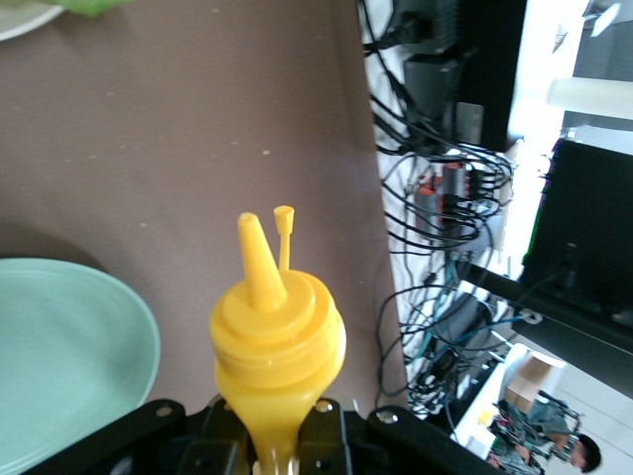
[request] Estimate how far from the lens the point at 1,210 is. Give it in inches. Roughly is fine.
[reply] approx. 9 in
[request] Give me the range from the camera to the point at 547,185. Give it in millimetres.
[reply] approx. 609 mm
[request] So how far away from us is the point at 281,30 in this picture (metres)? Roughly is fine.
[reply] approx. 0.32 m
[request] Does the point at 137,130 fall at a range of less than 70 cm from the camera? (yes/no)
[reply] yes
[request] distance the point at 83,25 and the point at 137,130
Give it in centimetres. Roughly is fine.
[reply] approx. 7 cm
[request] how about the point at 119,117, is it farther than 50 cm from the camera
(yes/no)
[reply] no
